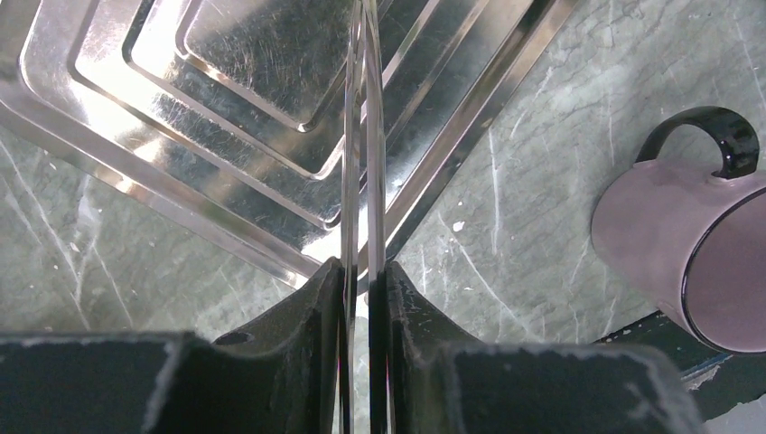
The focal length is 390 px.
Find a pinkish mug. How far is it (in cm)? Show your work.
Location: (679, 216)
Endpoints: (678, 114), (678, 325)
Size in the image = 325 - 114 = 211 px
Actual size: about 10.3 cm
Distance = focal length * actual size / size in the image = 390 * 10.3 / 211 = 19.0 cm
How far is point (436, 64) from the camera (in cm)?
22.6
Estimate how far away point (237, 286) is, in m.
0.262
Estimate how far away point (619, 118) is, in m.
0.240
